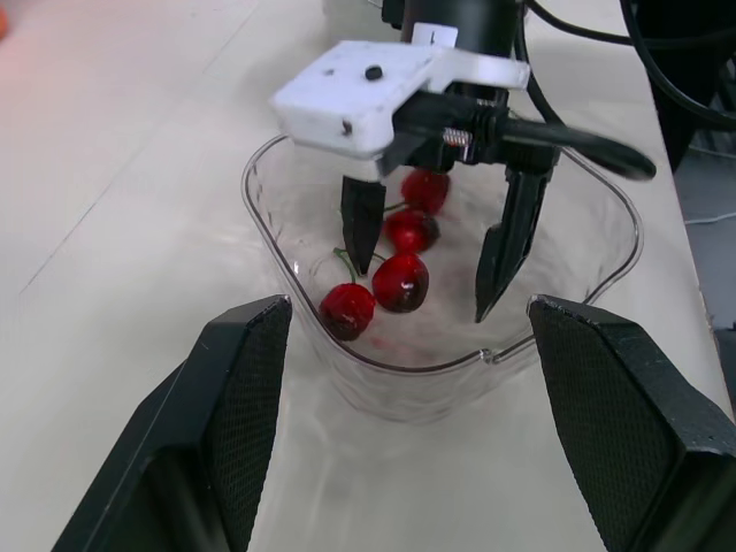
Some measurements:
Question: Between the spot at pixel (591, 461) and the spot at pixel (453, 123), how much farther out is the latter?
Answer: 2.8 inches

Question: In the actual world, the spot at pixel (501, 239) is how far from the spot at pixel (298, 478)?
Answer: 5.5 inches

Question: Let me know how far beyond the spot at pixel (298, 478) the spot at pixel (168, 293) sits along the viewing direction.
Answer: 2.4 inches

